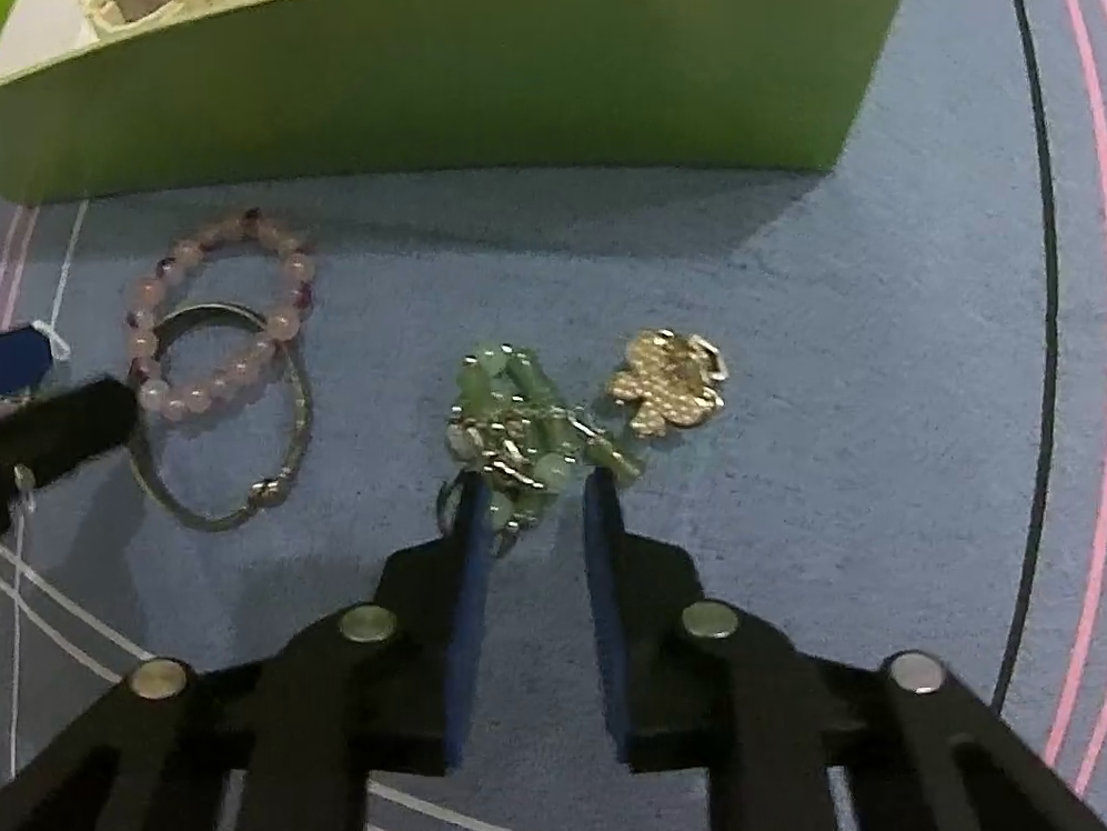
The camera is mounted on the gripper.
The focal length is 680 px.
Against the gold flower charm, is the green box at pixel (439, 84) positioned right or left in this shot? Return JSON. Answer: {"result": "left"}
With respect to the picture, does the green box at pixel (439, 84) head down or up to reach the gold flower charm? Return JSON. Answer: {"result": "down"}
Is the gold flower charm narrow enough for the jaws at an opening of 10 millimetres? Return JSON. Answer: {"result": false}
